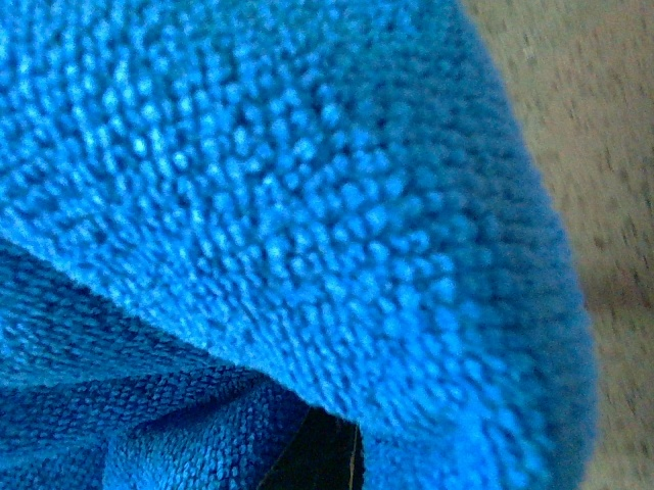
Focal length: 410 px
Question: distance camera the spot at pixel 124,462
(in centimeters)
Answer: Around 9.0cm.

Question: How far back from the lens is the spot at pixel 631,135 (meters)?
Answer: Around 0.130m.

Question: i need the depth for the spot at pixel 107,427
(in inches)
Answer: Around 3.5in.

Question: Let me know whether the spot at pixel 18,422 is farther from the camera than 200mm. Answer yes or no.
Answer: No.

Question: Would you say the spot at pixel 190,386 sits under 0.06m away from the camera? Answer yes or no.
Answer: No.

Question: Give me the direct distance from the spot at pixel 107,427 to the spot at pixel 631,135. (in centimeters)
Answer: Around 17.0cm.

